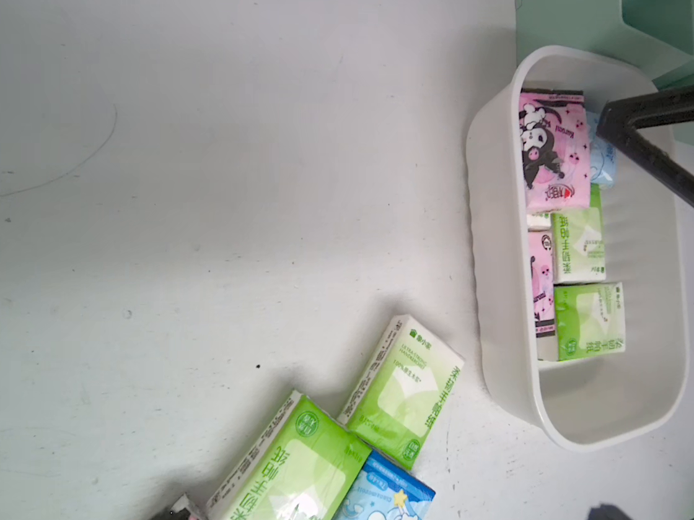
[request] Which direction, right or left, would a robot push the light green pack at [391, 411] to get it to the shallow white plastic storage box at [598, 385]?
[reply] right
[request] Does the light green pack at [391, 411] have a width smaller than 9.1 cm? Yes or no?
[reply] Yes.
